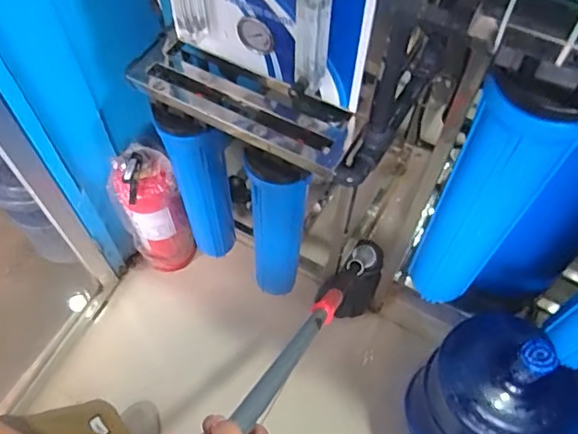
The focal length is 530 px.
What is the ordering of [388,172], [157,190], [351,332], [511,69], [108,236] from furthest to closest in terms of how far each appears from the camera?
[388,172], [351,332], [108,236], [157,190], [511,69]

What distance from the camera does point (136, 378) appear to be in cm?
147.3

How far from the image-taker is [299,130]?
34.36 inches

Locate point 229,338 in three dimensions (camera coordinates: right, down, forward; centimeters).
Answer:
(-16.6, 33.9, 148.0)

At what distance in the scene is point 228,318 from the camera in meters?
1.515

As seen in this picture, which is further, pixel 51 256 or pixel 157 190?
pixel 51 256

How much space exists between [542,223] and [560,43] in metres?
0.579

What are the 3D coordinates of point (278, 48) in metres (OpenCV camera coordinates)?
(-0.018, -0.263, 0.834)

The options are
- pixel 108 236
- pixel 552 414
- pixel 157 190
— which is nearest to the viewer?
pixel 552 414

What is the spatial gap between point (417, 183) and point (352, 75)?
0.866 m

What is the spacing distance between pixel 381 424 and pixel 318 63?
943 millimetres

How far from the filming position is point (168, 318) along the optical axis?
1545mm

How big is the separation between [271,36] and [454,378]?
70.7cm

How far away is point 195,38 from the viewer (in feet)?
2.805

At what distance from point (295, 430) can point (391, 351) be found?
0.321 meters

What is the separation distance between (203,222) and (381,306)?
52.0 cm

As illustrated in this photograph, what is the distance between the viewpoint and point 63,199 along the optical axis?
1.101m

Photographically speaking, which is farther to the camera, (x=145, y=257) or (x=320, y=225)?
(x=320, y=225)

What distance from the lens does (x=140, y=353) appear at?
150.7 centimetres

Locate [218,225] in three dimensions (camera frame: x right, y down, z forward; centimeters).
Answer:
(-17.3, 2.2, 129.0)

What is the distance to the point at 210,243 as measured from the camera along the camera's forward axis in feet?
4.344

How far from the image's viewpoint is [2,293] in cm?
147.9
